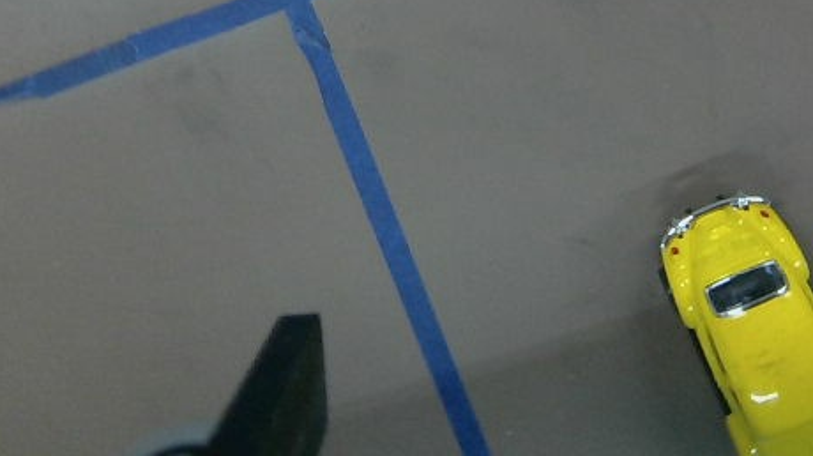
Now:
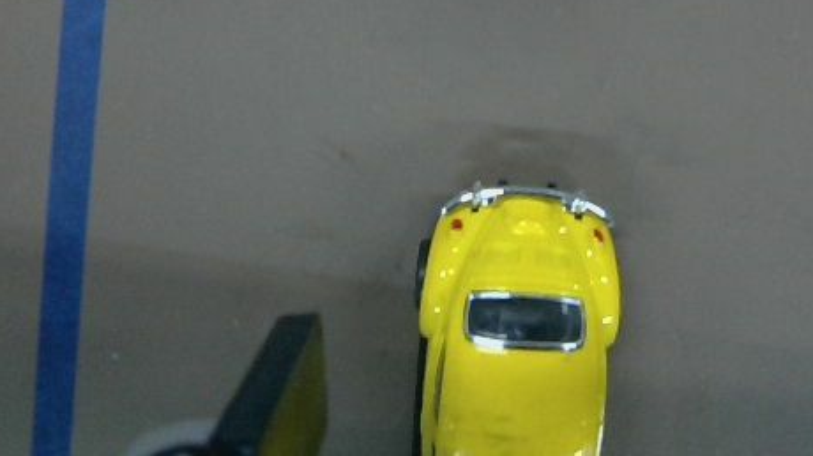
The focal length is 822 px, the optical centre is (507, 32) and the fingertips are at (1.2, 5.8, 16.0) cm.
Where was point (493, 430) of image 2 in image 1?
[761, 362]
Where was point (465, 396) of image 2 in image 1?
[735, 351]
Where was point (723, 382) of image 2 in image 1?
out of view
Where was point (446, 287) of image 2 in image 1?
[688, 291]
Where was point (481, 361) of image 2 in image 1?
[733, 325]
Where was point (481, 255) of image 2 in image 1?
[699, 262]
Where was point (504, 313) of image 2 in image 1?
[732, 290]
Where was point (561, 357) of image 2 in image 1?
[780, 300]
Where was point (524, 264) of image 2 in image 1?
[728, 254]
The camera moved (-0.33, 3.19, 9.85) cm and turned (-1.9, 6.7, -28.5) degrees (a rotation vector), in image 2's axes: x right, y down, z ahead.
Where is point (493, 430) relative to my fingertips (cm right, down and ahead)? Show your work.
Match in image 1: (761, 362)
Lens distortion: small
Corrected for the turn = (761, 362) rotated by (1.9, -6.7, 28.5) degrees = (486, 382)
Shift in y = 382 - 430 = -48 px
Pixels from centre = 382 - 32 = 350 px
Depth = (focal length * move down - pixels from centre * move ahead) / shift = (822 * 3.19 - 350 * 9.85) / (-48) = (2622.18 - 3447.5) / (-48) = -825.32 / (-48) = 17.2 cm
Right of the camera = (x - centre x) * depth / focal length = (493 - 507) * 17.2 / 822 = -0.3 cm
Down from the camera = (y - centre y) * depth / focal length = (430 - 32) * 17.2 / 822 = 8.3 cm
From the fingertips = (right, down, depth) - fingertips = (-0.3, 8.3, 17.2) - (1.2, 5.8, 16.0) = (-1.5, 2.5, 1.2) cm
Is that point where the fingertips would close? no
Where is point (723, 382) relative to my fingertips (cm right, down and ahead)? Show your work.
Match in image 1: out of view, so can't triangulate
Depth ~ 21.3 cm
Right of the camera = (x - centre x) * depth / focal length = (723 - 507) * 21.3 / 822 = 5.6 cm
Down from the camera = (y - centre y) * depth / focal length = (382 - 32) * 21.3 / 822 = 9.1 cm
From the fingertips = (right, down, depth) - fingertips = (5.6, 9.1, 21.3) - (1.2, 5.8, 16.0) = (4.4, 3.3, 5.3) cm
Is that point where the fingertips would close? no
